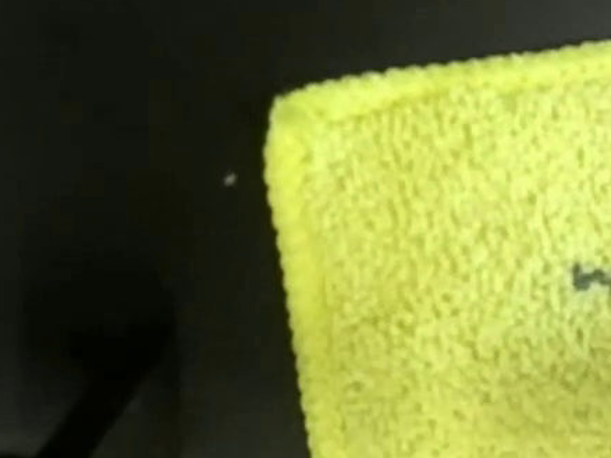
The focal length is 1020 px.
please estimate depth for the cloth located at x=530, y=174
(A) 4 cm
(B) 10 cm
(C) 6 cm
(D) 15 cm
D
How long would a straight line from the spot at pixel x=583, y=145 to the spot at pixel x=324, y=121 be?
(A) 7 cm
(B) 4 cm
B
Compute the depth of the spot at pixel x=338, y=226 in camera coordinates.
(A) 15 cm
(B) 29 cm
A
Let me know the depth of the spot at pixel x=549, y=10.
(A) 15 cm
(B) 7 cm
A
I'd like the distance from the camera to the spot at pixel x=540, y=280.
(A) 16 cm
(B) 29 cm
(C) 9 cm
A
I want to know how far the spot at pixel x=100, y=57 is from the camera.
(A) 14 cm
(B) 7 cm
(C) 3 cm
A
